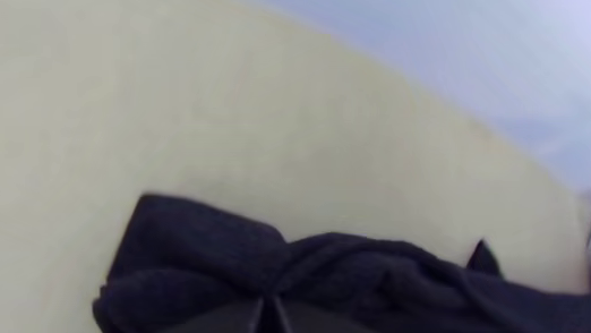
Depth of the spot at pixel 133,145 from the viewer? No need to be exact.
0.24 m
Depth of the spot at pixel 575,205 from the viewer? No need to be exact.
0.53 m
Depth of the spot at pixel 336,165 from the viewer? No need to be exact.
0.31 m
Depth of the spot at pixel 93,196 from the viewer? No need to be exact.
0.22 m
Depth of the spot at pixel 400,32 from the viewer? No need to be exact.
0.44 m
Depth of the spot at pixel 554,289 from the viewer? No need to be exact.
0.42 m
